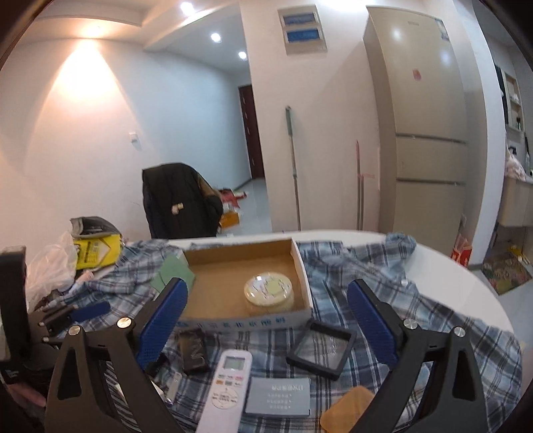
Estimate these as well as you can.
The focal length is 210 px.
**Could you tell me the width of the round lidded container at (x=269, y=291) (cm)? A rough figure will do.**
7 cm

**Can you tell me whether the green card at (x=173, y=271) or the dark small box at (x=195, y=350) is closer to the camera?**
the dark small box

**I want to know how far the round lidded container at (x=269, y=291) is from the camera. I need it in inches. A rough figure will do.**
11 in

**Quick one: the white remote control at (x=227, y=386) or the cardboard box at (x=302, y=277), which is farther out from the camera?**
the cardboard box

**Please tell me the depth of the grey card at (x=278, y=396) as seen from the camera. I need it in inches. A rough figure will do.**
6 in

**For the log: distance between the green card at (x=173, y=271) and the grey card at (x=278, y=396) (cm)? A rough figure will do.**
28 cm

